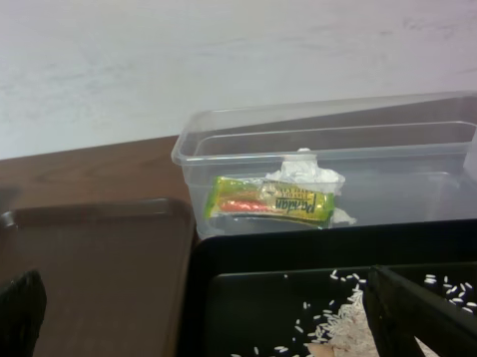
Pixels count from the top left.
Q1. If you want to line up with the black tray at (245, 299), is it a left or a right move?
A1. right

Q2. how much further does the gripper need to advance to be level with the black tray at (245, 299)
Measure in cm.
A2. 14.3 centimeters

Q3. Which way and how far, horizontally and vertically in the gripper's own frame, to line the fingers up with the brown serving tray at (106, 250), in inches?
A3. left 4.2 inches, down 6.4 inches

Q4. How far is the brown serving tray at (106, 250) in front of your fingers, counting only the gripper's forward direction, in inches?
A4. 9.2 inches

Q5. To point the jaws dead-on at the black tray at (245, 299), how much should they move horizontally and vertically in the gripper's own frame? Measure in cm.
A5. right 4.2 centimeters, down 14.5 centimeters

